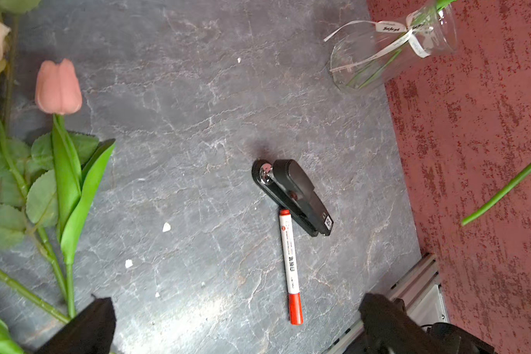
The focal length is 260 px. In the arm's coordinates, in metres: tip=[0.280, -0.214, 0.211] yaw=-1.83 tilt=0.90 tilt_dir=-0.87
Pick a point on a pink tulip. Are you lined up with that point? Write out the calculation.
Pink tulip: at (57, 86)
Going straight down, the gripper lands at: (118, 256)
Error right in the picture ≈ -0.067 m
Error up in the picture ≈ 0.134 m
Picture right, in the arm's axes = (cos(yaw), sin(yaw)) = (cos(-1.83), sin(-1.83)) = (-0.256, -0.967)
Picture up, in the arm's axes = (-sin(yaw), cos(yaw)) = (0.967, -0.256)
Move = error right · picture right + error up · picture up = -0.067 · (-0.256, -0.967) + 0.134 · (0.967, -0.256) = (0.147, 0.030) m
New position = tip + move = (0.280, -0.214) + (0.147, 0.030) = (0.427, -0.184) m
Distance to move = √(0.147² + 0.030²) = 0.150 m
Lined up (within 0.02 m)? 0.150 ≥ 0.02, so no
